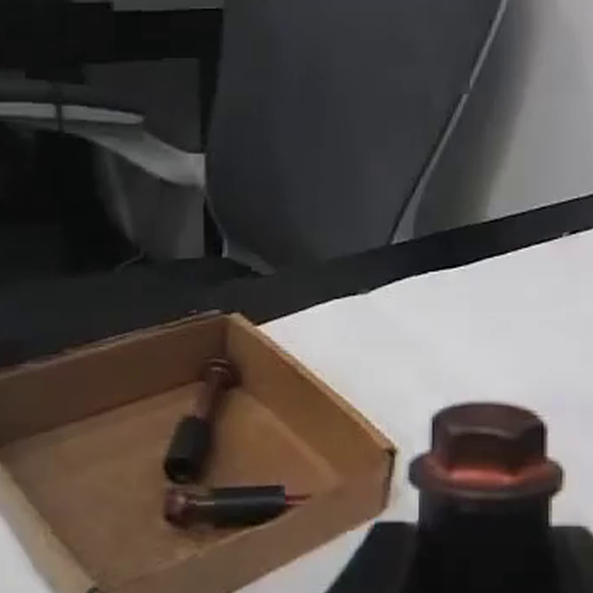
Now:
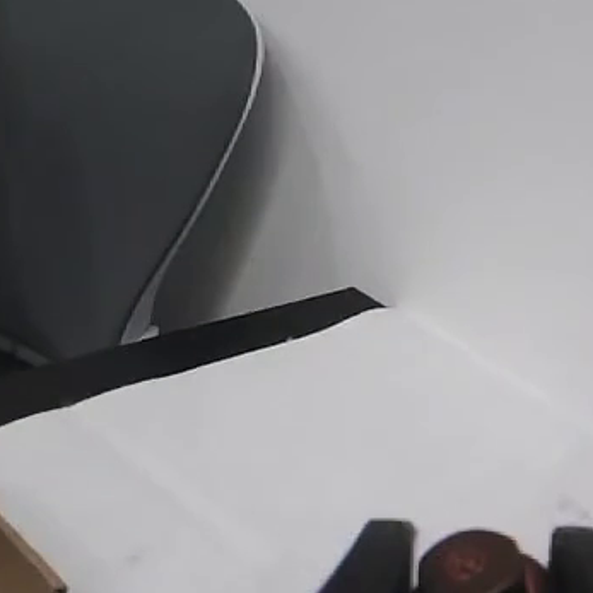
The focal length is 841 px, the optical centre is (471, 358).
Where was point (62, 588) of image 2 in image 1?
[392, 450]
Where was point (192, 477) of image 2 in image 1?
[488, 362]
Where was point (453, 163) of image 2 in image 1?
out of view
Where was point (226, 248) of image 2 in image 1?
[480, 160]
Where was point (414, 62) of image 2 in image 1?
out of view
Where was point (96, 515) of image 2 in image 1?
[402, 392]
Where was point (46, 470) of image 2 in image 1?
[351, 351]
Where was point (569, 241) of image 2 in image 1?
out of view
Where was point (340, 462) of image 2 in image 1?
out of view
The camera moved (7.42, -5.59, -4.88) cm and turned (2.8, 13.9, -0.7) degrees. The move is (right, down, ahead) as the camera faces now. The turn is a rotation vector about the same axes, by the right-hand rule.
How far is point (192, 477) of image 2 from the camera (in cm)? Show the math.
Match in image 1: (488, 362)
Lens distortion: small
With the camera's turn undone = (488, 362) rotated by (-2.8, -13.9, 0.7) degrees = (280, 403)
Shift in x = 280 - 192 = 88 px
Pixels from centre = 280 - 471 = -191 px
Depth = (focal length * move right - pixels from centre * move ahead) / shift = (841 * 7.42 - (-191) * (-4.88)) / 88 = (6240.22 - 932.08) / 88 = 5308.14 / 88 = 60.3 cm
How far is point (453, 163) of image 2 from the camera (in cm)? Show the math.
Match in image 1: out of view, so can't triangulate
Depth ~ 85.4 cm
